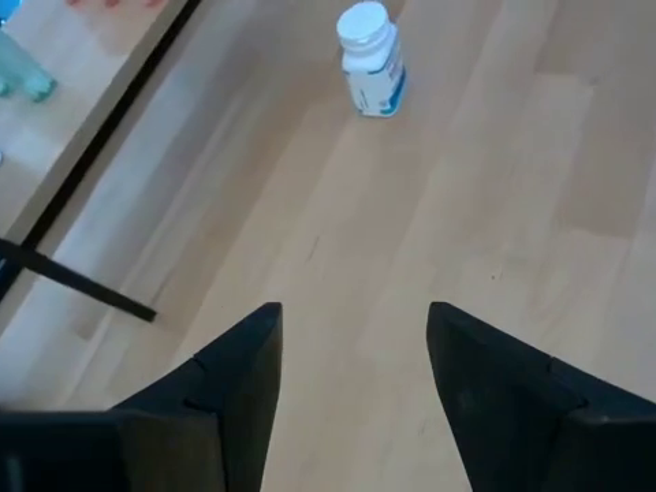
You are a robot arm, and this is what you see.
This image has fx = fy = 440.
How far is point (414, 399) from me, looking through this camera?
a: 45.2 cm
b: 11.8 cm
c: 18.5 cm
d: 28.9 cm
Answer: d
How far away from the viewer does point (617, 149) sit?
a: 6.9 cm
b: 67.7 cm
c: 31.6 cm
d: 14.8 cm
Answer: c
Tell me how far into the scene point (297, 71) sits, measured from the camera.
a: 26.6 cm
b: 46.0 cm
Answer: b
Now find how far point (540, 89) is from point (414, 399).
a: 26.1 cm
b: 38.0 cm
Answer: a
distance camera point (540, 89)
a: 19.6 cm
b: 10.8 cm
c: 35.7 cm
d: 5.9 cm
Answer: c
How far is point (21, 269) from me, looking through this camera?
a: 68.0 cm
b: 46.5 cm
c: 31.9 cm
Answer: b
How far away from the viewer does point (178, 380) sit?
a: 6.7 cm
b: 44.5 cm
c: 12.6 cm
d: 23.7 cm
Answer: a
